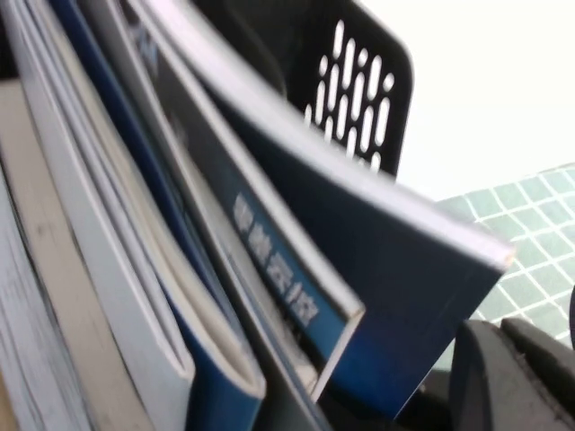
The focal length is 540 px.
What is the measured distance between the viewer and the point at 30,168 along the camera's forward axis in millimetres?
203

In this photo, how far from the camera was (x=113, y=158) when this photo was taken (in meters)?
0.15

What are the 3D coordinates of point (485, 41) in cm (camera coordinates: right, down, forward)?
(19.5, -17.9, 54.6)

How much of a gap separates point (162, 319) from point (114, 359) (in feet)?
0.17

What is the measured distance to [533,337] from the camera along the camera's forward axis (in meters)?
0.10

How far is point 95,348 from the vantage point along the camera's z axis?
166mm

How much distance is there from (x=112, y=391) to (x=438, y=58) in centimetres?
46.6

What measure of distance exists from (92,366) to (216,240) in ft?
0.20

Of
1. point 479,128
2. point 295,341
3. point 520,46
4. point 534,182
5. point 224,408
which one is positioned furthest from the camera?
point 534,182

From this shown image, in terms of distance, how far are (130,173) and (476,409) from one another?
0.10 metres

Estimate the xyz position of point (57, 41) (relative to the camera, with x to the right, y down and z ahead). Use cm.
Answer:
(-6.9, -5.4, 16.4)

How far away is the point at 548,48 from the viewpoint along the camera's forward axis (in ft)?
2.01

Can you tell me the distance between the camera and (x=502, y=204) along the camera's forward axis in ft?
2.58

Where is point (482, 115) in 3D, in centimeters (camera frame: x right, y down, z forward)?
(22.9, -12.6, 64.9)

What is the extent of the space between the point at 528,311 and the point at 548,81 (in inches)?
10.98

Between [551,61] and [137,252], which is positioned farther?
[551,61]

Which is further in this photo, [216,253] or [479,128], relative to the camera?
[479,128]

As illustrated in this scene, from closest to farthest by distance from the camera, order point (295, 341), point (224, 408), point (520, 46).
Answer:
point (224, 408) → point (295, 341) → point (520, 46)

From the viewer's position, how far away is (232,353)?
121mm

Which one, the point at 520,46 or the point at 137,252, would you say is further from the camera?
the point at 520,46

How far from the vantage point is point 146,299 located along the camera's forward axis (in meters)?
0.13

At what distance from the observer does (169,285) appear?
0.417 feet

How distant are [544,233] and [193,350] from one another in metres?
0.74
